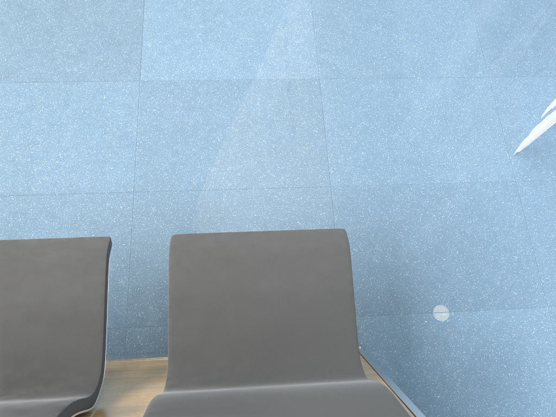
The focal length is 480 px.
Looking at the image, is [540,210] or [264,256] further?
[540,210]

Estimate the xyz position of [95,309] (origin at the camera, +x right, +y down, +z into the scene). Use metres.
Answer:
(-0.47, 0.26, 1.24)

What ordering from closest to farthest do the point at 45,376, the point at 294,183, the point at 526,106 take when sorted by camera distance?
1. the point at 45,376
2. the point at 294,183
3. the point at 526,106

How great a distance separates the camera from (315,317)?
1.27 metres

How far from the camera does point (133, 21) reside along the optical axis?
2064 millimetres

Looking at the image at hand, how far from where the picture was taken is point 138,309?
5.35 ft

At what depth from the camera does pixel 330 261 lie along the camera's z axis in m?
1.31

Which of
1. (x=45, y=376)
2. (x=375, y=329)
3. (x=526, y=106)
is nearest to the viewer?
(x=45, y=376)

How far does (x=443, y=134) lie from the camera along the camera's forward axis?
1.95 meters

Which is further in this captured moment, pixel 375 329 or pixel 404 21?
pixel 404 21

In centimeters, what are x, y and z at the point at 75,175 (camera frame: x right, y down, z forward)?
(-75, -12, 179)

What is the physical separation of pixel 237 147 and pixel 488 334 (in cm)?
114

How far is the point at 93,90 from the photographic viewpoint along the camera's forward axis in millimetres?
1929

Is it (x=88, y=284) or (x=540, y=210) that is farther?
(x=540, y=210)

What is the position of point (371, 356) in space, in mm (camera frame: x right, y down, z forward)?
(314, 498, 1621)

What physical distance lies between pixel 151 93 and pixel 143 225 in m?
0.56

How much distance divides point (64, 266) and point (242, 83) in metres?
1.07

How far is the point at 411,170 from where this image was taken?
1885 mm

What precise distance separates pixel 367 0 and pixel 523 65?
2.44 feet

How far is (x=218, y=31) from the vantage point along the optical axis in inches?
81.6

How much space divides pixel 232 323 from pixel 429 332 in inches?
30.4

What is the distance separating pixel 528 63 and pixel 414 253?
106 centimetres

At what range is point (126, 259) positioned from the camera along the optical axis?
169 centimetres
